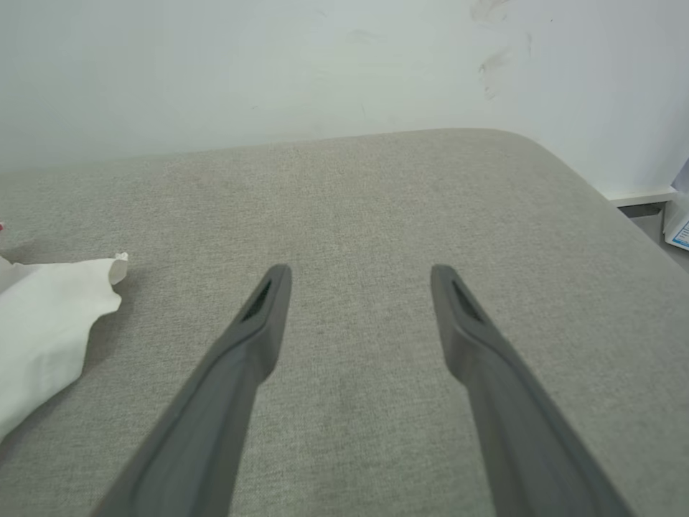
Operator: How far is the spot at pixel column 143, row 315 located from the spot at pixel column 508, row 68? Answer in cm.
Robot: 59.8cm
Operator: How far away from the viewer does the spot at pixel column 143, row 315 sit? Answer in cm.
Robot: 21.4cm
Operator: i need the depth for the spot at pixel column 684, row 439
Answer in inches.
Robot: 6.3in
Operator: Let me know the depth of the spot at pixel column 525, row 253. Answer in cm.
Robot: 25.1cm
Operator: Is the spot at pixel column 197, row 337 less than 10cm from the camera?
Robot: no
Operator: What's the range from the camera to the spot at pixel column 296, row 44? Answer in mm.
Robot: 473mm
